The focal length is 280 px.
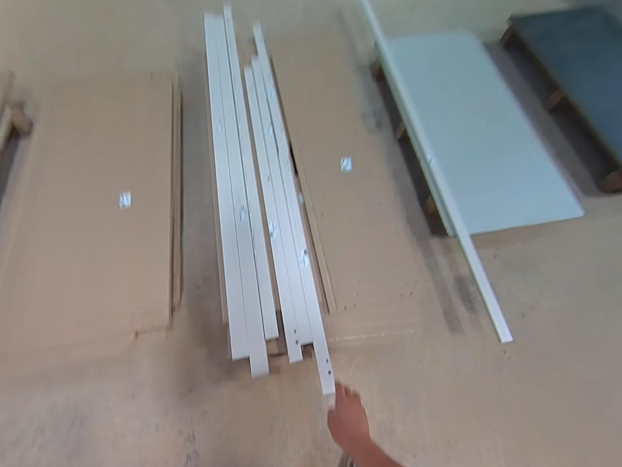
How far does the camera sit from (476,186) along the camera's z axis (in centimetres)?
139.9

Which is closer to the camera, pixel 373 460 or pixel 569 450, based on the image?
pixel 373 460

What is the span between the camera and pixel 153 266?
1.002 metres

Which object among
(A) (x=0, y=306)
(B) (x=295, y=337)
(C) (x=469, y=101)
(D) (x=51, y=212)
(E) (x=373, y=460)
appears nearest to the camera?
(E) (x=373, y=460)

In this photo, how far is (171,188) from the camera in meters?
1.155

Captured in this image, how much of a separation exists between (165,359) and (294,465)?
57.0 centimetres

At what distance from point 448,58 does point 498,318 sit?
1.166m

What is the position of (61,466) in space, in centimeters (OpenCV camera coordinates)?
(-82.4, 77.0, 92.2)

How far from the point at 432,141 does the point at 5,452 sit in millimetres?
2192

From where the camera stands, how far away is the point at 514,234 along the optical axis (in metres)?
1.198

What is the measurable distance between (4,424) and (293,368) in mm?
995

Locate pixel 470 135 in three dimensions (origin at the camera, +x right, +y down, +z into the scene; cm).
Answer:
(77.1, -47.5, 134.8)

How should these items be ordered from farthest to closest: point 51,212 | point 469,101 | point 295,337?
point 469,101 > point 51,212 > point 295,337

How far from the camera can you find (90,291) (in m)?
1.009

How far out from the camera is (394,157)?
1.378 metres

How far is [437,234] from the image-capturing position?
47.95 inches

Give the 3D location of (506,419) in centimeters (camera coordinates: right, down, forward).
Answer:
(65.0, 62.1, 92.8)

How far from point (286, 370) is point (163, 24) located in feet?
6.503

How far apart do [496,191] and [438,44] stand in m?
0.743

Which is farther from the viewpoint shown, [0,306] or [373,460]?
[0,306]

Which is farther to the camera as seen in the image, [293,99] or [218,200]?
[293,99]

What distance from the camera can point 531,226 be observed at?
1156 mm

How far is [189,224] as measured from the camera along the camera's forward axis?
50.27 inches
